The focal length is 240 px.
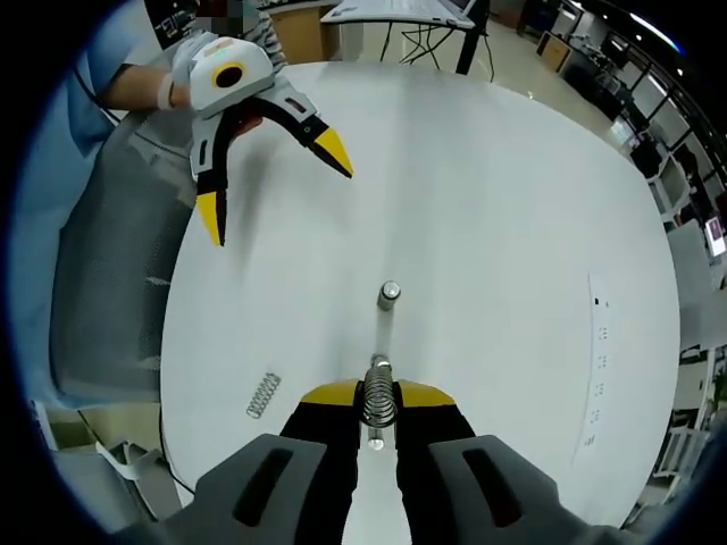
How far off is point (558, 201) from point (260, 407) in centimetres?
46.9

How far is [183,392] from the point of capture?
0.190 m

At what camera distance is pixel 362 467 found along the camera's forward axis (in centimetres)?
18.2

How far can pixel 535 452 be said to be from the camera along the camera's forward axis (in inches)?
7.16

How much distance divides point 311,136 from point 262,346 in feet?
0.652

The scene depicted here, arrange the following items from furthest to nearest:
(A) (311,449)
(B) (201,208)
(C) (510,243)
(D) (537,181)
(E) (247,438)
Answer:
(D) (537,181) > (C) (510,243) > (E) (247,438) > (B) (201,208) > (A) (311,449)

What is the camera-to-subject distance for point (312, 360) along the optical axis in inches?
8.28

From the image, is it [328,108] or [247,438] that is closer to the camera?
[247,438]

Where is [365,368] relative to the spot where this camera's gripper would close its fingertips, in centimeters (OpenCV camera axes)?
(-1.2, 2.2, 8.5)

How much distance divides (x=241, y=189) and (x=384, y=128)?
0.210 metres

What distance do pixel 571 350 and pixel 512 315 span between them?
113 mm

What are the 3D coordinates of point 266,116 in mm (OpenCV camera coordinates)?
(-106, -160, 182)

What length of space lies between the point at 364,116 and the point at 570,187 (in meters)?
0.361

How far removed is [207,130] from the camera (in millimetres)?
148

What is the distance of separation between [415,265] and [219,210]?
190 mm

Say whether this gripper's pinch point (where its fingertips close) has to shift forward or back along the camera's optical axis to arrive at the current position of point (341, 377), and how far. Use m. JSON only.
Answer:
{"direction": "forward", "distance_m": 0.082}

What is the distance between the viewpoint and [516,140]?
0.305m

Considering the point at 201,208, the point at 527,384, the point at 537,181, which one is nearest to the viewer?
the point at 201,208

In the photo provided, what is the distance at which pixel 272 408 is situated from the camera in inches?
7.69

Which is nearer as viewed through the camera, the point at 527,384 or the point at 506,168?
the point at 527,384

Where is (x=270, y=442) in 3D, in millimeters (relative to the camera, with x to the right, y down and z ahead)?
(-30, 49, 54)

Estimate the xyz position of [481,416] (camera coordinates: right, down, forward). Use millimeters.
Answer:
(110, 141, 198)

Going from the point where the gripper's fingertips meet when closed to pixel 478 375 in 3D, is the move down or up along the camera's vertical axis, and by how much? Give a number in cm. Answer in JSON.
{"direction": "down", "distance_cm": 3.6}

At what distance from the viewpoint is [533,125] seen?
0.326m

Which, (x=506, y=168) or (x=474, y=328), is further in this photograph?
(x=506, y=168)

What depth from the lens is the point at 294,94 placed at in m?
0.166

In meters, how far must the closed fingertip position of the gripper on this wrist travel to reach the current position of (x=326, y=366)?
0.099
